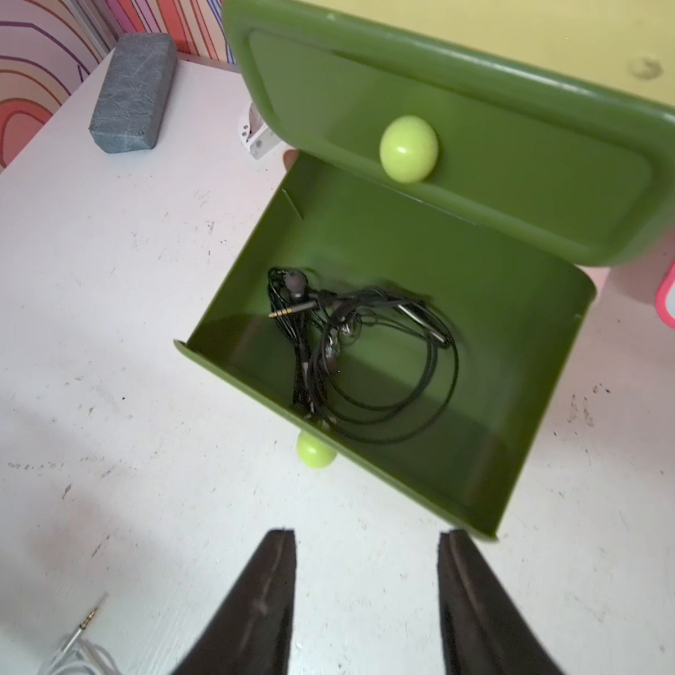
(1) Distance check: which is closer to the gripper's fingertips, the round light-green knob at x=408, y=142 or the bottom drawer at x=341, y=228?
Solution: The round light-green knob
(2) The top drawer at x=569, y=162 is the target. Does the bottom drawer at x=341, y=228 need to go farther from the camera or closer to it to reach it? Answer with one word.
Solution: Closer
(3) In the camera view, which horizontal direction from the gripper is the top drawer at x=569, y=162 in?
Solution: Right
(4) Hey, if I want the gripper to keep clear of the top drawer at x=569, y=162, should it head down or up in the picture?
Solution: Down
